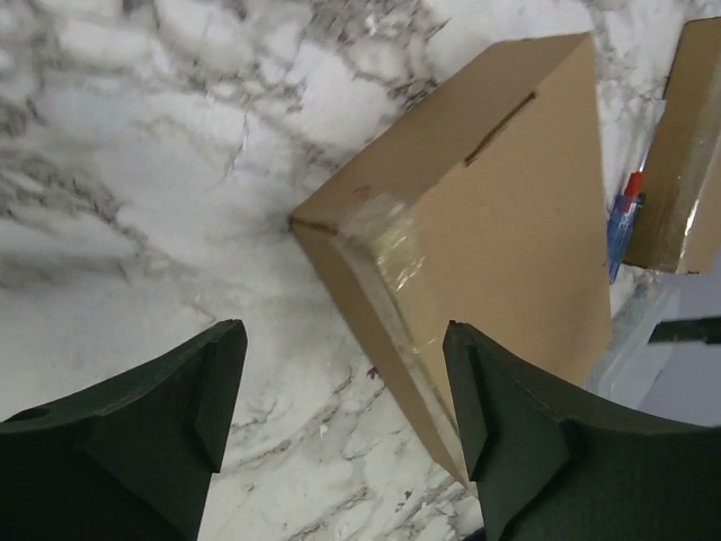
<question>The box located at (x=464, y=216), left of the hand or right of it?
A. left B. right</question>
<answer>B</answer>
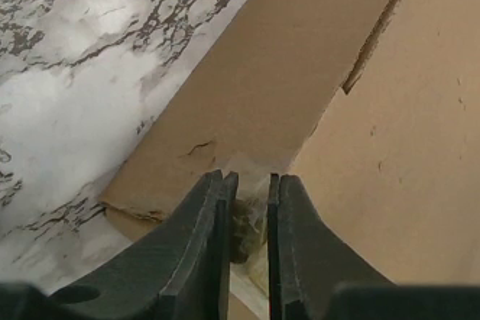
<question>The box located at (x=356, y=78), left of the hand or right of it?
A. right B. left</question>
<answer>A</answer>
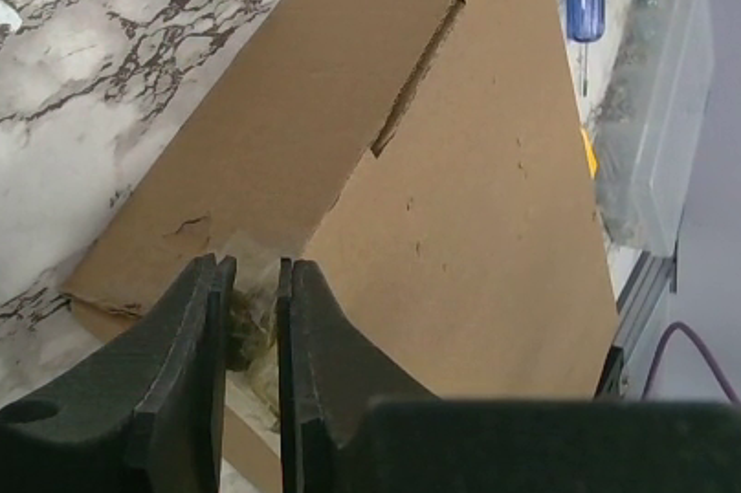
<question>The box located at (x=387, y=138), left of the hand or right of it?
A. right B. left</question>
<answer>A</answer>
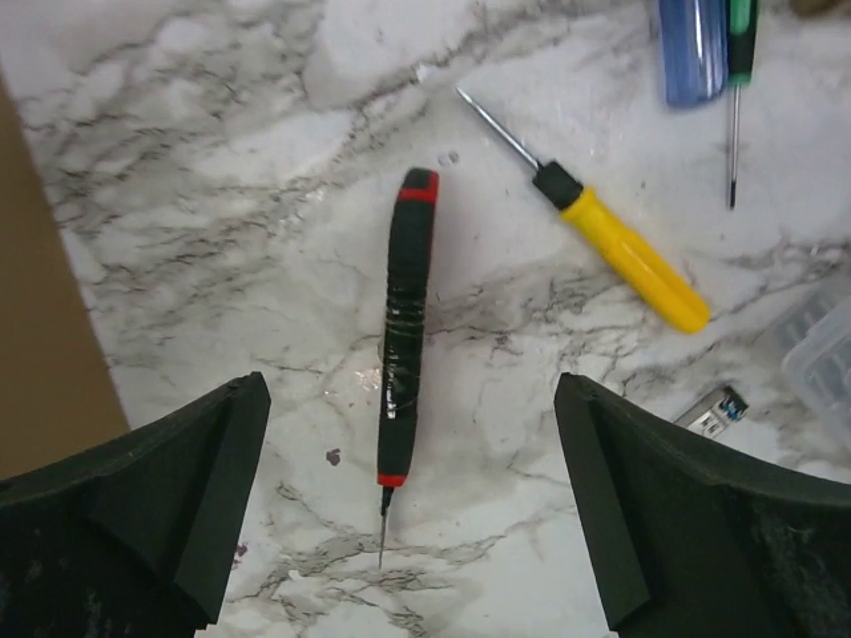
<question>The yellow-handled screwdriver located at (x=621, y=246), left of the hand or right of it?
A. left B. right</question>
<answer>B</answer>
